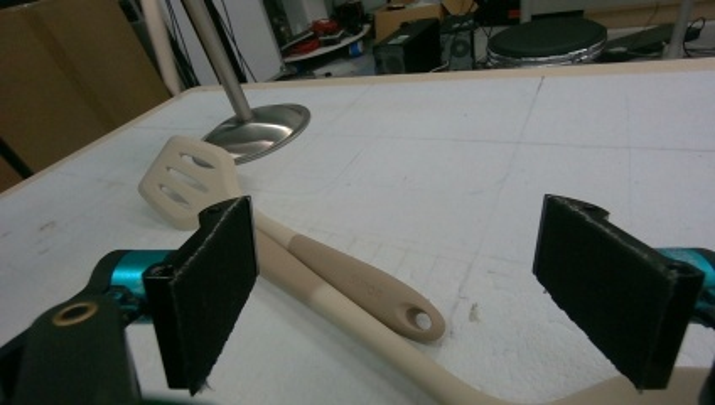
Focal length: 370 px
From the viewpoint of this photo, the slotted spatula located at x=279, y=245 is 9 in away.
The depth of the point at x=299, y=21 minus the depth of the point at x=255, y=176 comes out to 91 in.
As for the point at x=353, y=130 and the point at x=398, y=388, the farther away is the point at x=353, y=130.
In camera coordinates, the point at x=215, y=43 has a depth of 15 in.
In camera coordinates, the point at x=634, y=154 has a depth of 10 in.
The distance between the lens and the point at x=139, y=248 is 12 in.
